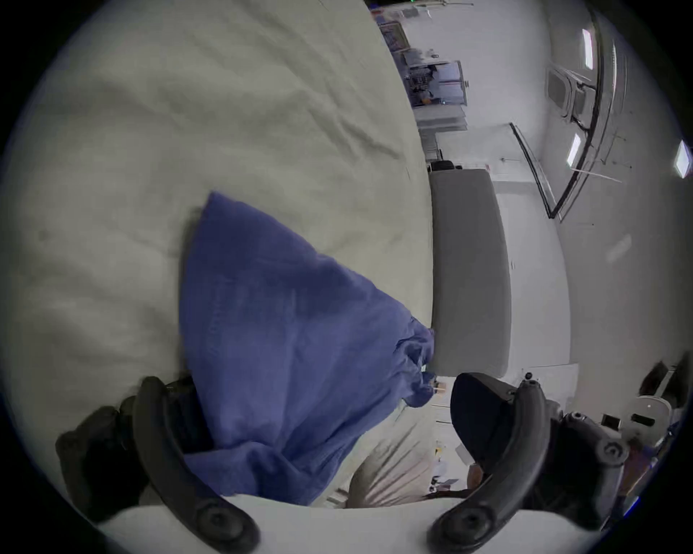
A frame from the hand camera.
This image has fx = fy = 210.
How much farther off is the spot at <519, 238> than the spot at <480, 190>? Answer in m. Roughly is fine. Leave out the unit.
4.5

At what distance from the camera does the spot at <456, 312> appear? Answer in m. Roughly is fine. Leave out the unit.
1.1

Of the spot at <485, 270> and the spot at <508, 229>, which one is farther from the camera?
spot at <508, 229>

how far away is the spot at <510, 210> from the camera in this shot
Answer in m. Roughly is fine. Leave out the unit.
6.0

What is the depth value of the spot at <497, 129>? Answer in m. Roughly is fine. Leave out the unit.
4.8

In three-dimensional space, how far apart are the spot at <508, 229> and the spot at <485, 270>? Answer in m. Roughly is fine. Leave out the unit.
7.3

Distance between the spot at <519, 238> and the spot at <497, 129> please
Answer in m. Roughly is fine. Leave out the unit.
4.2

